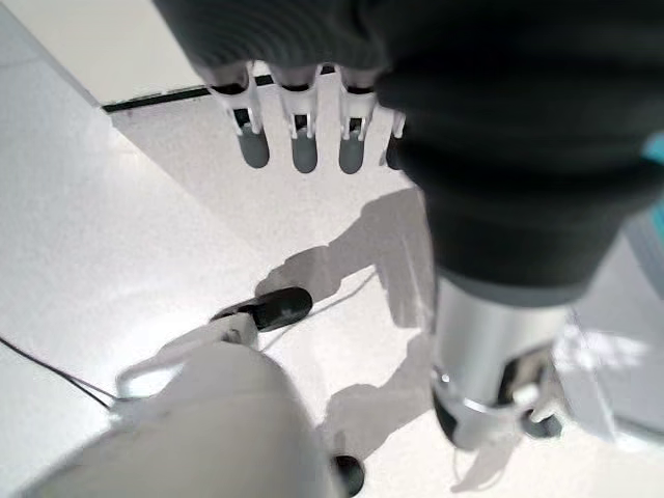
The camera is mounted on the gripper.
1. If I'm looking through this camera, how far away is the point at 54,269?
58.0cm.
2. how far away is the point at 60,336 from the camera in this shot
56.9cm.
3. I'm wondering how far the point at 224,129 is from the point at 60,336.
48.9cm.
